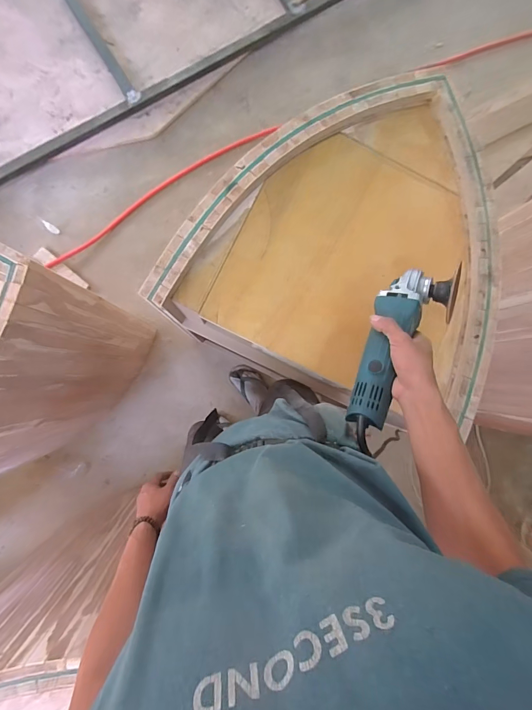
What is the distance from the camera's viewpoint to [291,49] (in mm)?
1590

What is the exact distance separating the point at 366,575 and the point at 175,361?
1.388m

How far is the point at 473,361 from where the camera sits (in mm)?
636

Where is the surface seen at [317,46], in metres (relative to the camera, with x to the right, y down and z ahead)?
(0.231, -1.379, 1.605)

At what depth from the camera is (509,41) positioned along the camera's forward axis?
1.789m

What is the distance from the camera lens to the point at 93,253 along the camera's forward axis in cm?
149.9

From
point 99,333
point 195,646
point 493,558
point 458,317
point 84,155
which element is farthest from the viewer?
point 84,155

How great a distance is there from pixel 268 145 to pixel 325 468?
1.748ft

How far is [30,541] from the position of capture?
149.2 cm

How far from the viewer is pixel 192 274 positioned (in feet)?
2.045

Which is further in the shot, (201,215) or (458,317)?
(458,317)

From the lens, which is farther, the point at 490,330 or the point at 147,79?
the point at 147,79

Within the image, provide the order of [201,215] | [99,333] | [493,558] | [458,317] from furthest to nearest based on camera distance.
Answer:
[99,333], [458,317], [201,215], [493,558]

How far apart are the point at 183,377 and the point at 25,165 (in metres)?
1.109

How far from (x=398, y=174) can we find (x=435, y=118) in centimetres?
14.7

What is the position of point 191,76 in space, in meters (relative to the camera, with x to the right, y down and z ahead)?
(-0.322, -1.199, 1.548)

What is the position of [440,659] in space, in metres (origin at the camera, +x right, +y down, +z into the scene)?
(0.081, 0.142, 0.167)

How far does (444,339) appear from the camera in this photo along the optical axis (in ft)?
2.192

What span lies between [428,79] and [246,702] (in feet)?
2.892

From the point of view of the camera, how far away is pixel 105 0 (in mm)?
1553

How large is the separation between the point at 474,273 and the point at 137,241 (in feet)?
4.362

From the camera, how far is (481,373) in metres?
0.633
